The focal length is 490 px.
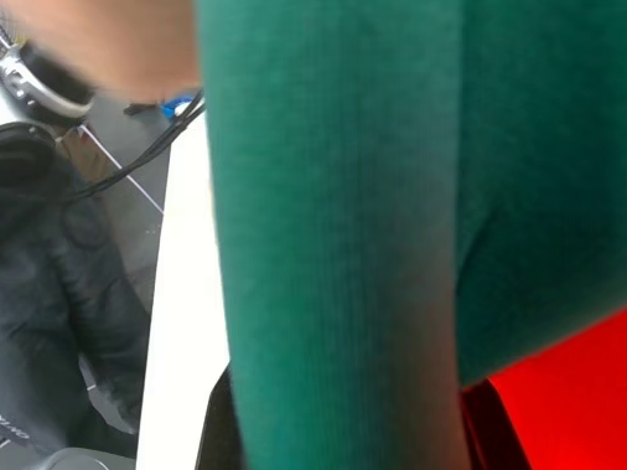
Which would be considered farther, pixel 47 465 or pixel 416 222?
pixel 47 465

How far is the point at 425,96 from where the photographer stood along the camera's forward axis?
1.81 inches

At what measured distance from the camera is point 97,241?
2.527 ft

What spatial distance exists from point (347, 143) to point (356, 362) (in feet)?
0.070

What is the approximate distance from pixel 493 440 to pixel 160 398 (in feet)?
0.886

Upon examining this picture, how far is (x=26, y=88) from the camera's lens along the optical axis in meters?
0.330

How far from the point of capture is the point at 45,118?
341 millimetres

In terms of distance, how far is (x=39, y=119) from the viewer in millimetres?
340

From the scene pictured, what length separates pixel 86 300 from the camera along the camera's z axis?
0.767m

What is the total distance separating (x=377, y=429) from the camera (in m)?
0.050

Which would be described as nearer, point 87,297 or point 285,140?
point 285,140

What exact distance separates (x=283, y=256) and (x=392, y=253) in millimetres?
11

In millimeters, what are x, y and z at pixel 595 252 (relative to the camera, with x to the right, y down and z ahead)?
(34, 2, 59)

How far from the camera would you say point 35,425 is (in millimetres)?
723

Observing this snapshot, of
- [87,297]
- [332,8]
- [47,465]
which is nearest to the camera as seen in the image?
[332,8]

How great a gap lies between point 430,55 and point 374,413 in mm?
35

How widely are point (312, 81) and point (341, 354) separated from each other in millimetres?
26

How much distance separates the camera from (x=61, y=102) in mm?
334

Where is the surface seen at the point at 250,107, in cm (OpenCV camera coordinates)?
(-0.6, -1.2, 4.6)

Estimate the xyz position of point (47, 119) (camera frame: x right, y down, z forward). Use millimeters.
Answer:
(-189, -82, 342)

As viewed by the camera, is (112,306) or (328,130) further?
(112,306)

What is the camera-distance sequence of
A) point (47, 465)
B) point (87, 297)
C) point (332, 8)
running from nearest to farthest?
point (332, 8)
point (47, 465)
point (87, 297)

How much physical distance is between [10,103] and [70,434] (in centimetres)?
63.9
